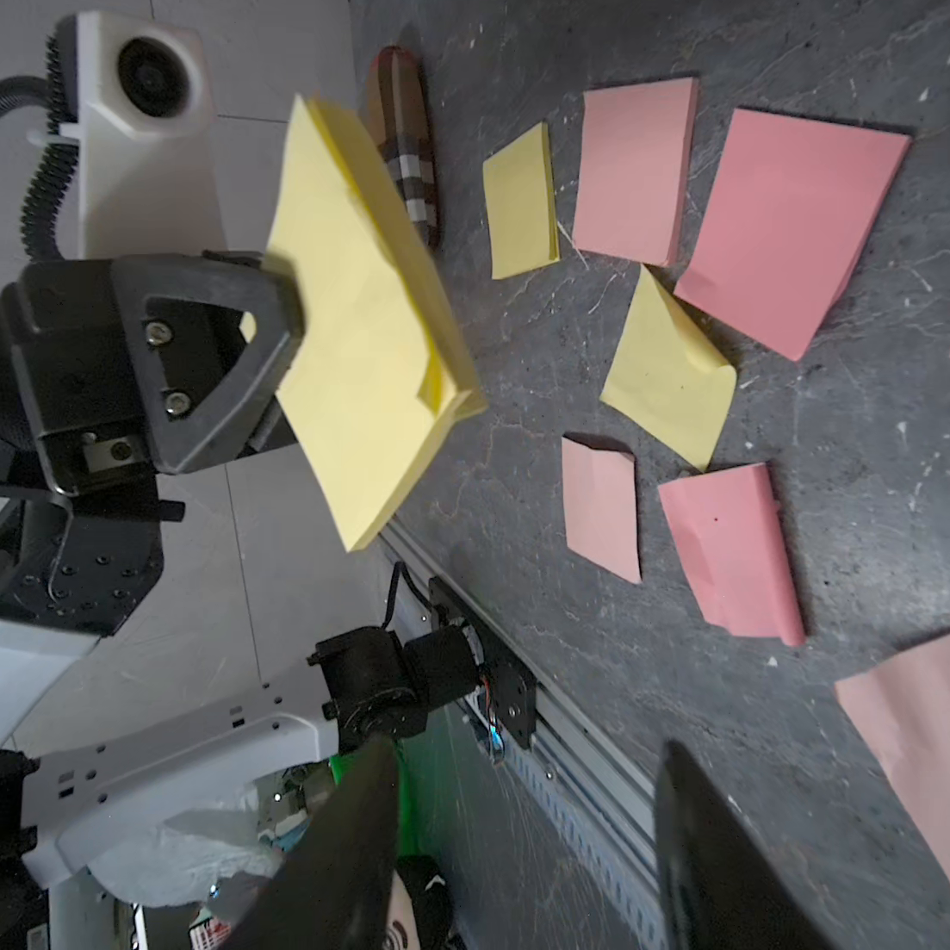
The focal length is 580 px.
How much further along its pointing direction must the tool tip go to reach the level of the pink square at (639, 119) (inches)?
10.7 in.

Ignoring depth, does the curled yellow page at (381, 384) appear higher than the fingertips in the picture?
Yes.

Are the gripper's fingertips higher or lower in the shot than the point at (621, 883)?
Higher.

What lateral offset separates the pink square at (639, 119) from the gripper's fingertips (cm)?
5.3 cm to the right.

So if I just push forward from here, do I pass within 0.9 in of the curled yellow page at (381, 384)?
No.

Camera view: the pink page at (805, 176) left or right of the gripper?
Right.

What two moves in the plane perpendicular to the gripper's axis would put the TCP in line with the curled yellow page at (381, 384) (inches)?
1.5 in to the left, 1.3 in up.

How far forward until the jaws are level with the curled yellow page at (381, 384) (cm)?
7.2 cm.

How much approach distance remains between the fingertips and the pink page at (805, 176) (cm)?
18.6 cm.

